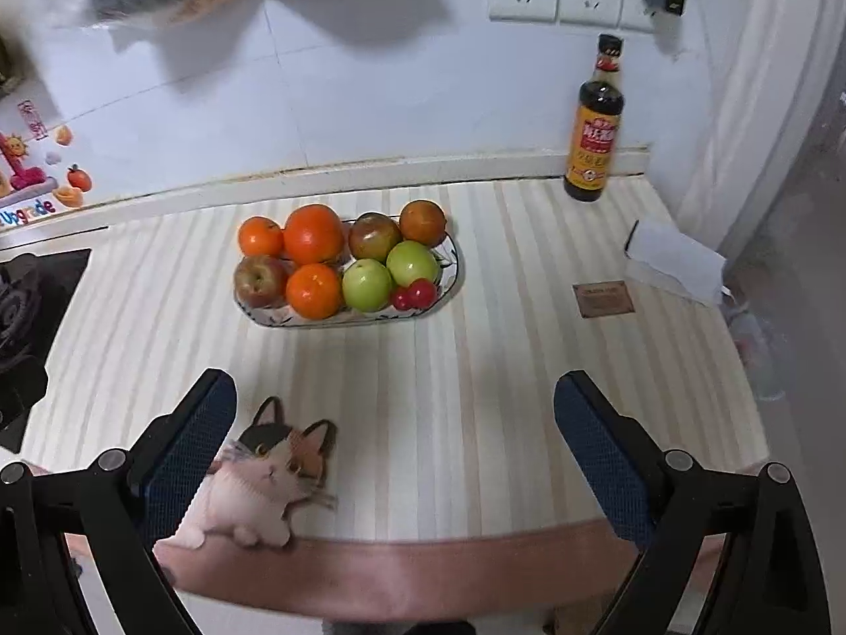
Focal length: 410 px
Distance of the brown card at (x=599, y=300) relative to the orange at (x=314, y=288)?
In the real scene, the orange at (x=314, y=288) and the brown card at (x=599, y=300) are separated by 335 millimeters, point to point.
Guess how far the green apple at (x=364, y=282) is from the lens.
The green apple at (x=364, y=282) has a depth from the camera of 429 millimeters.
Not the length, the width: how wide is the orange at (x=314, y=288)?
The orange at (x=314, y=288) is approximately 62 millimeters in width.
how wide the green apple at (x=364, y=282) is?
Measured across, the green apple at (x=364, y=282) comes to 53 millimeters.
